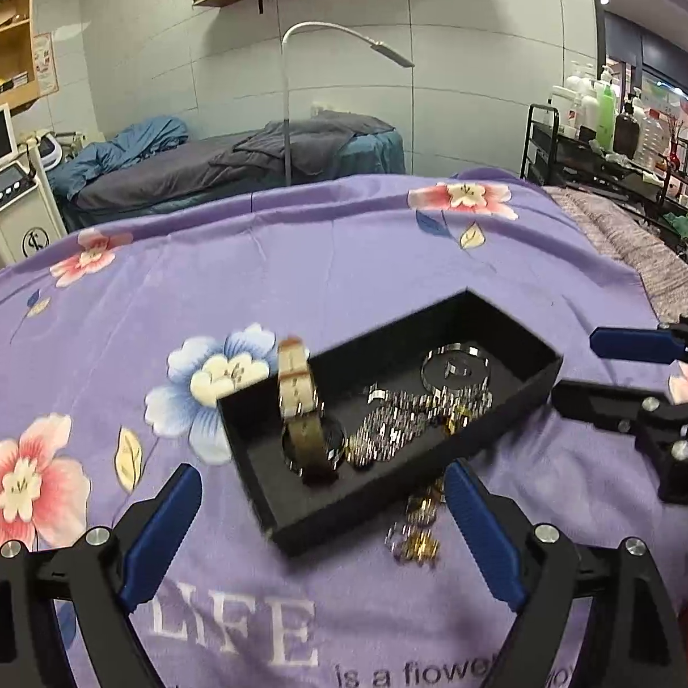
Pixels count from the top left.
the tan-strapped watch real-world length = 81 millimeters
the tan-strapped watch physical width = 20 millimeters
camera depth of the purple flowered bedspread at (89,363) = 297 millimeters
